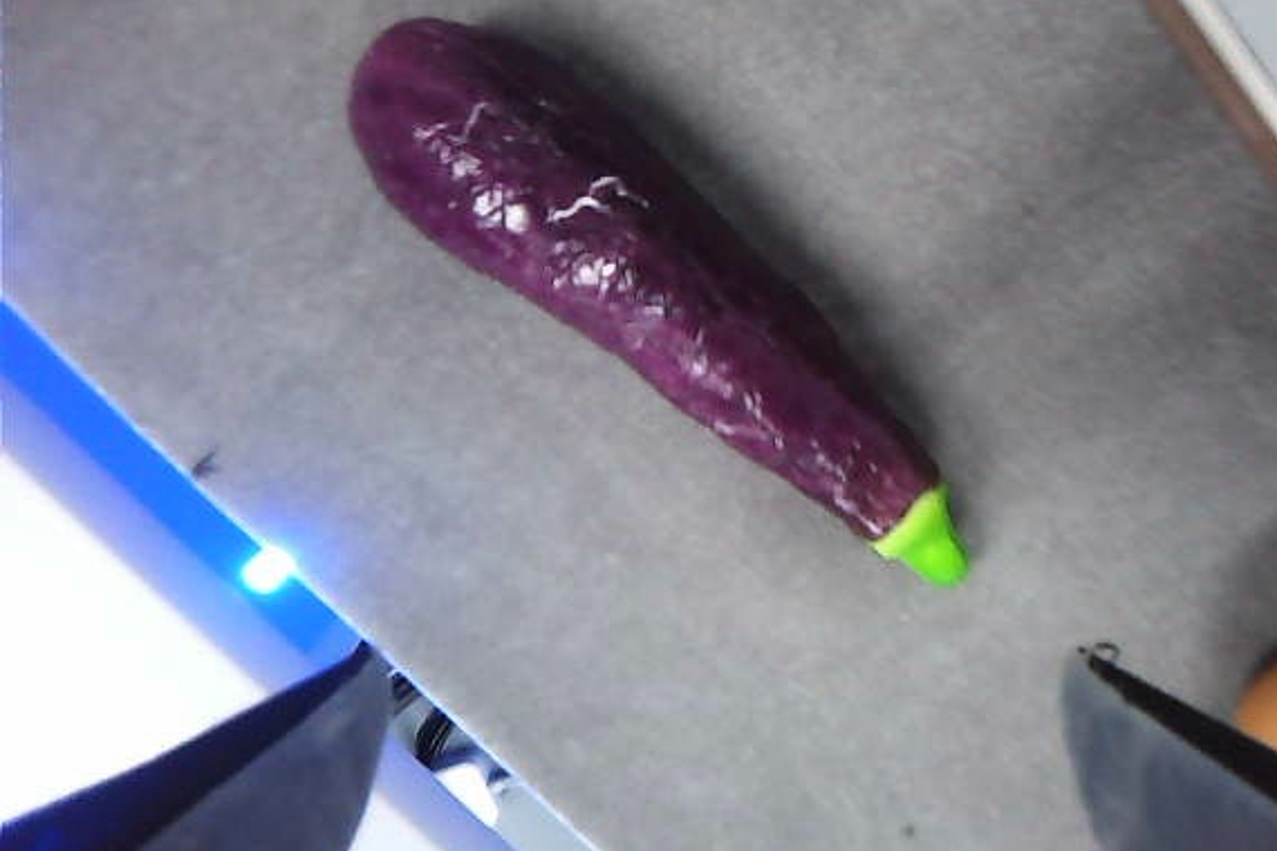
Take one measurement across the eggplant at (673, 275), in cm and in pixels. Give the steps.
True size ≈ 14.2 cm
Edges: (362, 58), (929, 455)
Size in the image = √((929 − 362)² + (455 − 58)²) = 692 px
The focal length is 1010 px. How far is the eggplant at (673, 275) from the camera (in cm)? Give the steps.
Depth = focal length × true size ÷ size in the image = 1010 × 14.2 ÷ 692 = 20.7 cm
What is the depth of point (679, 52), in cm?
22.1
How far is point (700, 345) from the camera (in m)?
0.202
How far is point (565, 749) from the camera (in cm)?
27.4
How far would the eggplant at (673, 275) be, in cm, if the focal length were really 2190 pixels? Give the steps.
Depth = focal length × true size ÷ size in the image = 2190 × 14.2 ÷ 692 = 44.9 cm
